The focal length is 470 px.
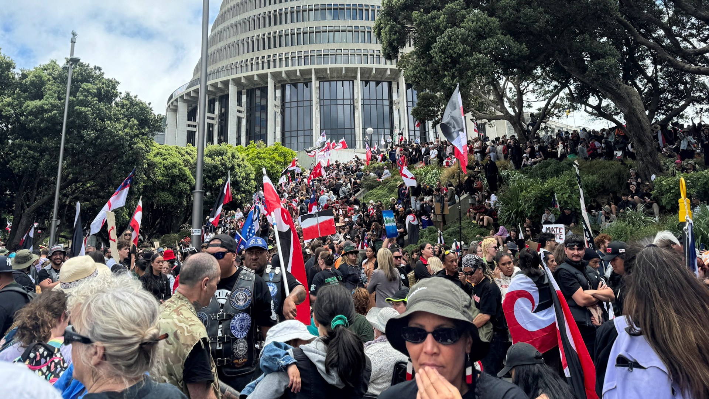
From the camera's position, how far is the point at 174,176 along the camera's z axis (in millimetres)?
37000

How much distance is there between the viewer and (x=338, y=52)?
65.8 meters

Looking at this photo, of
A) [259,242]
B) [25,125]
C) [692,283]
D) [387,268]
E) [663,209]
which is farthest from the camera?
[25,125]

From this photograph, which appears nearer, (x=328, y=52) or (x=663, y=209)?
(x=663, y=209)

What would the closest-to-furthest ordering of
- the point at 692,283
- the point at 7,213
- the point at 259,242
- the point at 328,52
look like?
the point at 692,283 < the point at 259,242 < the point at 7,213 < the point at 328,52

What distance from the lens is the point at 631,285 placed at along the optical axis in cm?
234

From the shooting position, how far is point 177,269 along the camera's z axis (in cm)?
895

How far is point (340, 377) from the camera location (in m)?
2.81

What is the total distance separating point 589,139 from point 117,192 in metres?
17.4

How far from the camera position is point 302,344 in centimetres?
304

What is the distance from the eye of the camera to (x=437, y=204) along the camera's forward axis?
17.9 metres

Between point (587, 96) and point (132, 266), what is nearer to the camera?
point (132, 266)

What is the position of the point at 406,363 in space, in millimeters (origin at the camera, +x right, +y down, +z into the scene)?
(235, 742, 2141)

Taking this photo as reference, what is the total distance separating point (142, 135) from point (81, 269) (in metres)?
25.5

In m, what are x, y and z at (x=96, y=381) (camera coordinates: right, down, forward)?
(-1.11, 0.78, 2.04)

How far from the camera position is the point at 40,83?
2400 cm

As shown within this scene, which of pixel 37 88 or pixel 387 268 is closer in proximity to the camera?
pixel 387 268

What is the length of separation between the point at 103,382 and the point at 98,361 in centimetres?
9

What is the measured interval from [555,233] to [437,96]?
1563 cm

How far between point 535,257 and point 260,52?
68.1 m

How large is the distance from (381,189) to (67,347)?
26.1 m

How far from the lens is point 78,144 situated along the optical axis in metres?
24.2

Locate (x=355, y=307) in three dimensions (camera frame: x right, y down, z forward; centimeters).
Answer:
(1, 105, 458)
